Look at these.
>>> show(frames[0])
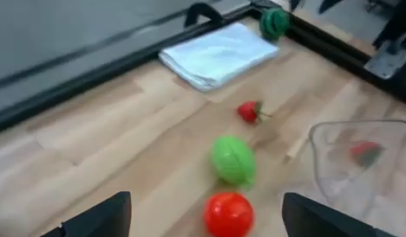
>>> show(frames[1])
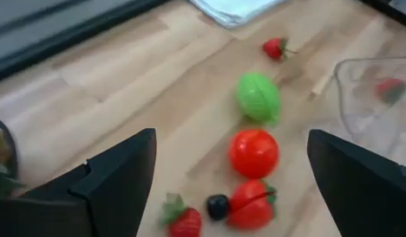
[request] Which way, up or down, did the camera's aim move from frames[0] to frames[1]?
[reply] Down.
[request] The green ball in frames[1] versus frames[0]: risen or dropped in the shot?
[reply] Risen.
